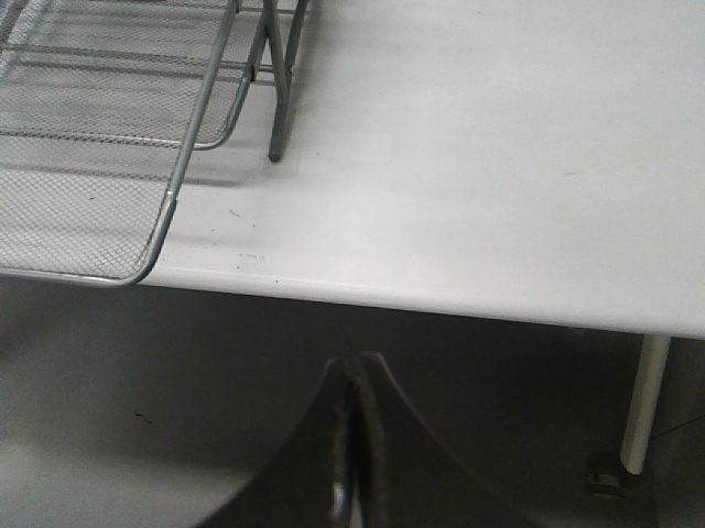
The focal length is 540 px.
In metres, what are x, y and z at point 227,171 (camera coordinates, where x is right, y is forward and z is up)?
(-0.101, 0.452, 0.067)

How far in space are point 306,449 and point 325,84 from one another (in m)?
0.456

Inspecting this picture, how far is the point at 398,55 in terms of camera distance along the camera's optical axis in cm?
51.1

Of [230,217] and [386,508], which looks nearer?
[386,508]

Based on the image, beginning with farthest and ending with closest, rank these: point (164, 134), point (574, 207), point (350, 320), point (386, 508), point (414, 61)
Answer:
1. point (350, 320)
2. point (414, 61)
3. point (164, 134)
4. point (574, 207)
5. point (386, 508)

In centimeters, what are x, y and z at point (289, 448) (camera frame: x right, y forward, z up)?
(-0.9, 7.8, -2.8)

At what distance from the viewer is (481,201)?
429 mm

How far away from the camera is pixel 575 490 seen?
3.037 ft

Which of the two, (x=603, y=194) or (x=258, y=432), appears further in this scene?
(x=258, y=432)

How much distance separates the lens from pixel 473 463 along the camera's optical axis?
0.961 metres

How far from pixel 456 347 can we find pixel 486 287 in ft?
2.225

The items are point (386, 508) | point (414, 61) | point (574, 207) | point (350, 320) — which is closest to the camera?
point (386, 508)

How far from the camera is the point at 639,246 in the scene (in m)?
0.405

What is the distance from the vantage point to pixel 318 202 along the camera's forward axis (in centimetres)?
43.4

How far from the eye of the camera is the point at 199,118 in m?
0.318

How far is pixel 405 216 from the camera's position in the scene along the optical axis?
0.426 meters

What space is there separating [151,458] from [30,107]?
2.471 feet

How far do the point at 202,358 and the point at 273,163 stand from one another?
0.745 m

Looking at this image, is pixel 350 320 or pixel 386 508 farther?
pixel 350 320

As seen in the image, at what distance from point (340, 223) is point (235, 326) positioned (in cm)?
70.5

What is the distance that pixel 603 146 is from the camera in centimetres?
45.0

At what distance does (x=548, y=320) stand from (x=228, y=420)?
804 mm

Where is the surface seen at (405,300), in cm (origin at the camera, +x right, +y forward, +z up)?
(4.1, 39.3, -3.6)
